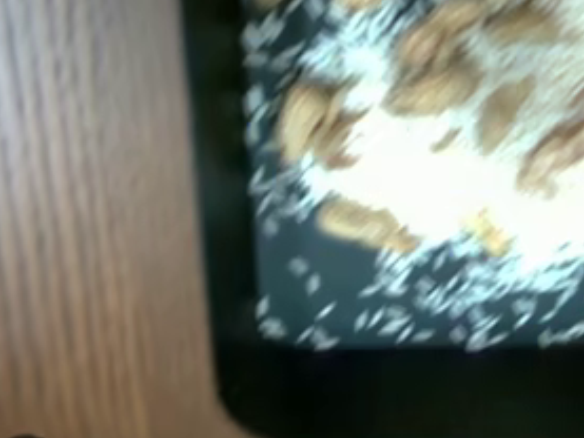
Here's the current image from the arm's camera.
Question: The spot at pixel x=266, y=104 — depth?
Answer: 20.8 cm.

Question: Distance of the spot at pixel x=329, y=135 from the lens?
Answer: 20.5 cm.

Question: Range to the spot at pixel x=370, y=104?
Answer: 20.0 cm.

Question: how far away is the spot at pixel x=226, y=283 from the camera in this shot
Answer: 21.1 cm.

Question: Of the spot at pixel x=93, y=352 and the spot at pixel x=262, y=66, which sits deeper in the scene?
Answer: The spot at pixel x=93, y=352.

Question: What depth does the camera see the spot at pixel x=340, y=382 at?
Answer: 24.2 cm.

